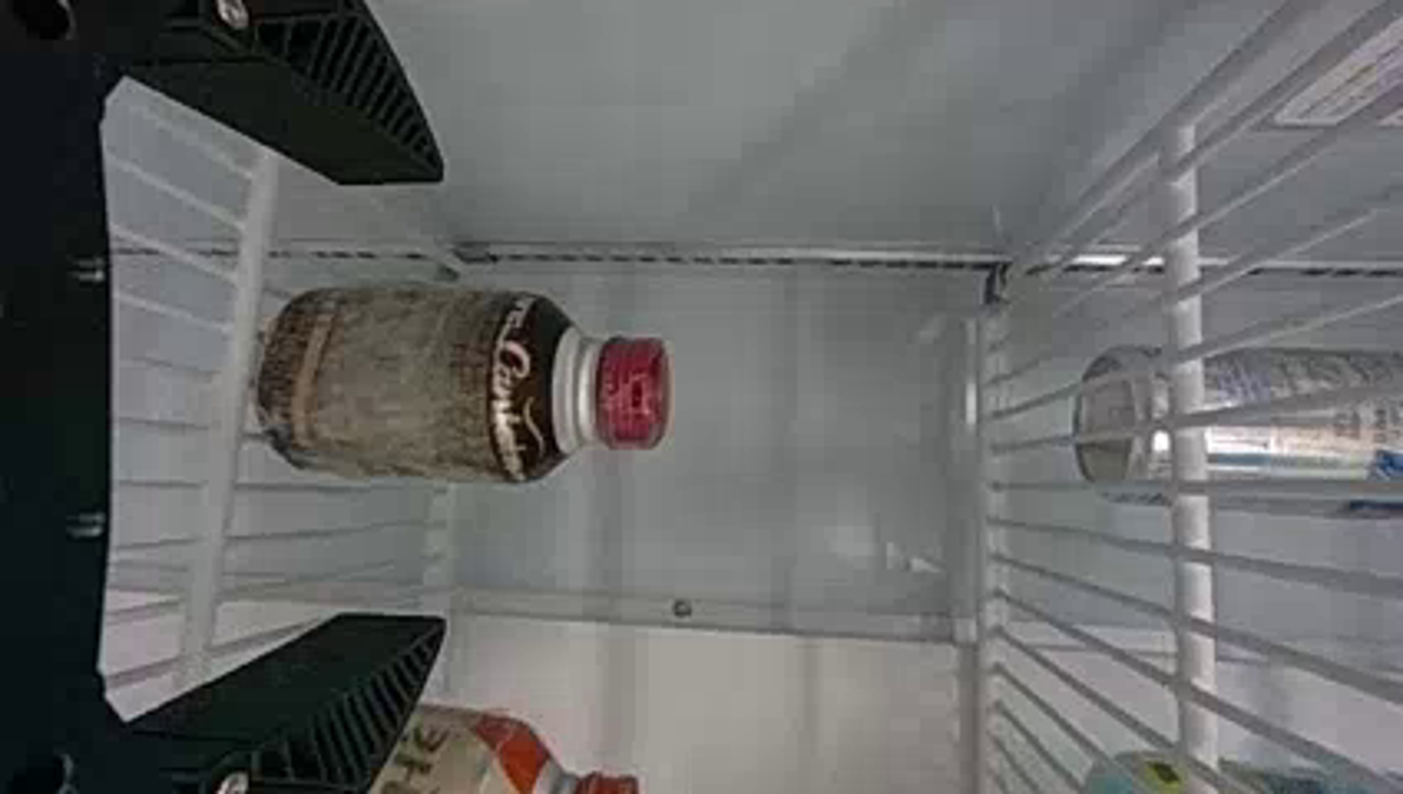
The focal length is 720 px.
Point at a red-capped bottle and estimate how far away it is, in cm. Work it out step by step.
Location: (425, 382)
Edge pixels: (259, 375), (666, 392)
Size in the image = √((666 - 259)² + (392 - 375)²) = 407 px
Real size ≈ 13.0 cm
Distance from the camera = focal length × real size / size in the image = 720 × 13.0 / 407 = 23.0 cm
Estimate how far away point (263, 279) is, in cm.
22.6
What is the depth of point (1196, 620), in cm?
17.7
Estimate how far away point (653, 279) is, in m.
0.395
